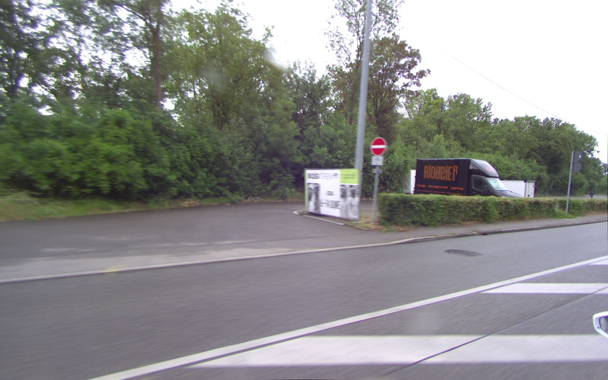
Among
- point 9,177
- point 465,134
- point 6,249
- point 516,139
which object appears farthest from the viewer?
point 465,134

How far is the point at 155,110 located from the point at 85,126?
3.12 metres

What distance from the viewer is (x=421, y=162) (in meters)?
20.7

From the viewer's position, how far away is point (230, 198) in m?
20.0

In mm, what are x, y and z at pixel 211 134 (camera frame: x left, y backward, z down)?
(6221, -20528, -3687)

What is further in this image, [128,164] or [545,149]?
[545,149]

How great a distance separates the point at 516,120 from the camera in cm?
6245

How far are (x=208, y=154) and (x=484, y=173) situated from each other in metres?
15.9

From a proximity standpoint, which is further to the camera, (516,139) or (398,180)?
(516,139)

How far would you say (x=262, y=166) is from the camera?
22109 millimetres

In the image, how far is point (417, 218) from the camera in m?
11.5

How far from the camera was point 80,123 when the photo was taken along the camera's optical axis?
1359 centimetres

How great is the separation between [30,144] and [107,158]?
8.38 feet

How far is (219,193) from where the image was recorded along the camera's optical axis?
65.6ft

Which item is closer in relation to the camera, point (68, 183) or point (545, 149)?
point (68, 183)

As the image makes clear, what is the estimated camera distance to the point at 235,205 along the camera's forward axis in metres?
16.7

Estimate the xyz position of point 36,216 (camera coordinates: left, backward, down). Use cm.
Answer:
(917, -1058, 79)

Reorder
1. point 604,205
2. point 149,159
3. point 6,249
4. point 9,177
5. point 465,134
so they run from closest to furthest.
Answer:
point 6,249 → point 9,177 → point 149,159 → point 604,205 → point 465,134

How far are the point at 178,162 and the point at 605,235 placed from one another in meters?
18.6

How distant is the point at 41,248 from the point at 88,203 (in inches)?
302

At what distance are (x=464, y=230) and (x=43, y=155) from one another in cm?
1593

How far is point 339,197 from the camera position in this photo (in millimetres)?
11758

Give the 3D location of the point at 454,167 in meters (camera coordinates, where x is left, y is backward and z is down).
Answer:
(-9.01, -19.00, -1.42)
